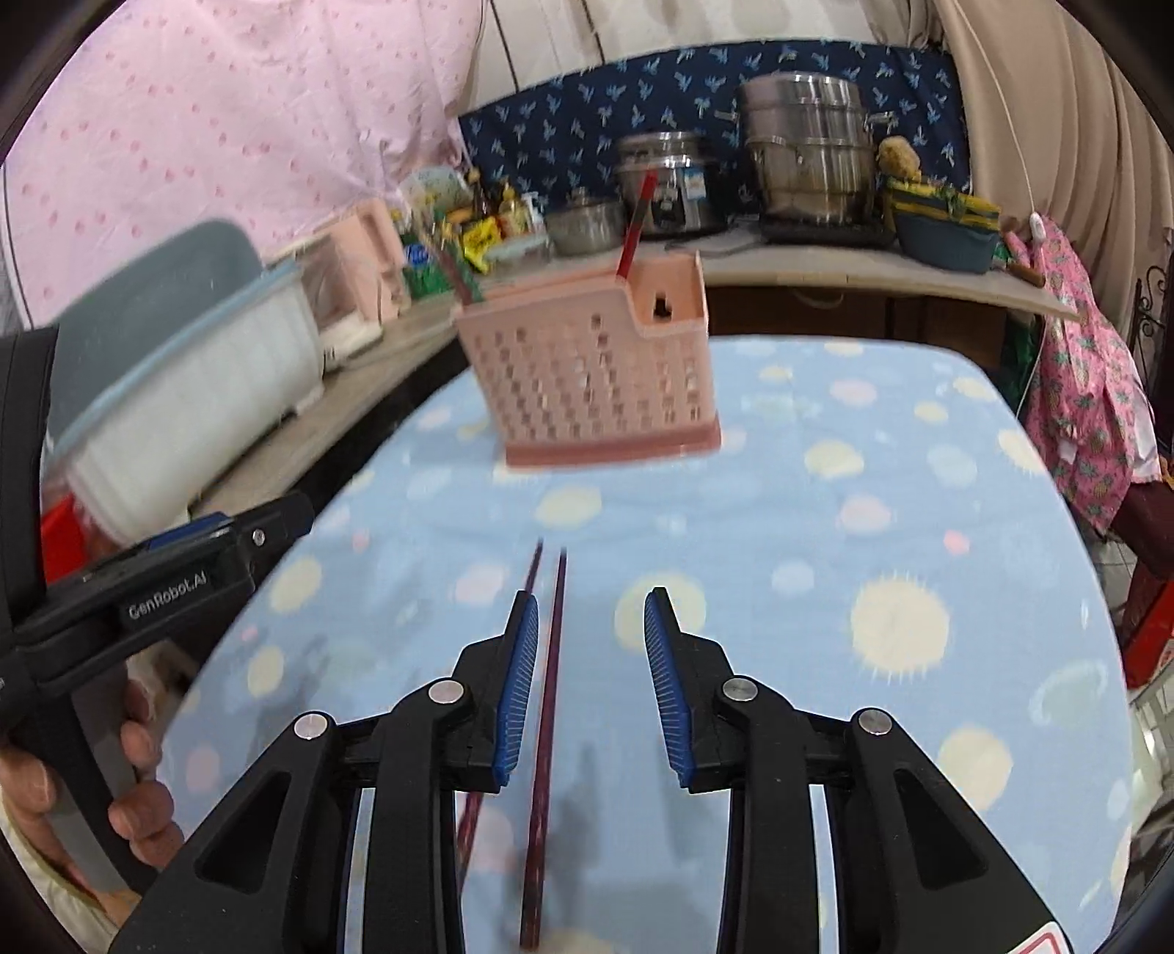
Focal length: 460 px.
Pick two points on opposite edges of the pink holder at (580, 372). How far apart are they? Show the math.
Actual size ~ 15.7 cm
Opposite edges: (574, 271), (601, 463)
Size in the image = sqrt((601 - 574)**2 + (463 - 271)**2) = 194 px
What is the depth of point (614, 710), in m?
0.21
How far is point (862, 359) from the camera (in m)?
0.41
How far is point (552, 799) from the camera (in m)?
0.18
